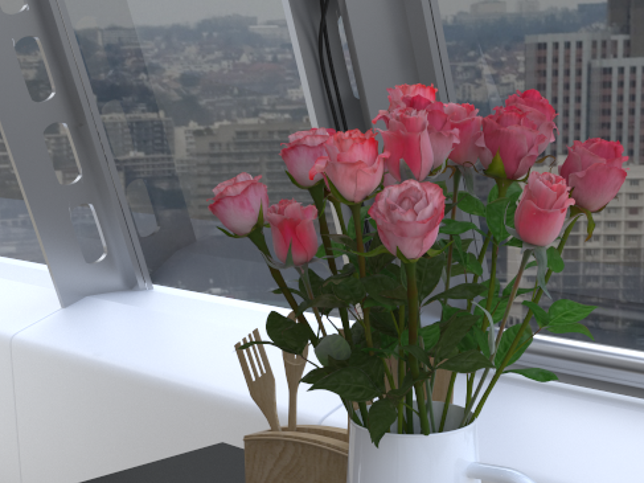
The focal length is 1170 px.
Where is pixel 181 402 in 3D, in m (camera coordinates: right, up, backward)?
(-0.40, -0.46, -3.30)

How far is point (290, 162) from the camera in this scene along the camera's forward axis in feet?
3.65

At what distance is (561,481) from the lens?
7.84ft

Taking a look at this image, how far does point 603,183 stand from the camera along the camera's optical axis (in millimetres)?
1038

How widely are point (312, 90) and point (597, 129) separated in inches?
25.9

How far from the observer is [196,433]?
10.7 feet

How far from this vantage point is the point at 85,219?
14.4 ft

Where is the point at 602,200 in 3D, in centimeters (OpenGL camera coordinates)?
(25, 4, -105)

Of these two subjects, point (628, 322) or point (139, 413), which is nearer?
point (628, 322)

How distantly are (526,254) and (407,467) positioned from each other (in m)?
0.22

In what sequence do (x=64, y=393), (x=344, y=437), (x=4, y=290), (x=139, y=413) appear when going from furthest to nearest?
1. (x=4, y=290)
2. (x=64, y=393)
3. (x=139, y=413)
4. (x=344, y=437)

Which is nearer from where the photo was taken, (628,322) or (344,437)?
(344,437)

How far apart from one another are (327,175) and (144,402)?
2582mm

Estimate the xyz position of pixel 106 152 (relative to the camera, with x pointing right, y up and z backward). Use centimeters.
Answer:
(-75, 31, -411)

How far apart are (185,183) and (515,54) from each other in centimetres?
145

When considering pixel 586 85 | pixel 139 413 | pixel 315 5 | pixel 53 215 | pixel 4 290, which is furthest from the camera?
pixel 4 290

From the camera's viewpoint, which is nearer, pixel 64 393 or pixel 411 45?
pixel 411 45

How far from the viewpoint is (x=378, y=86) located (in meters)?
2.81

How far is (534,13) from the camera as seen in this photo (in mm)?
2620

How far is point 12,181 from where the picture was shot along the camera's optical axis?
4.69m

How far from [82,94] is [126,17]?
44cm

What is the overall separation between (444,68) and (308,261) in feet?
6.20

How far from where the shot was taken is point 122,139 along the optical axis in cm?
400
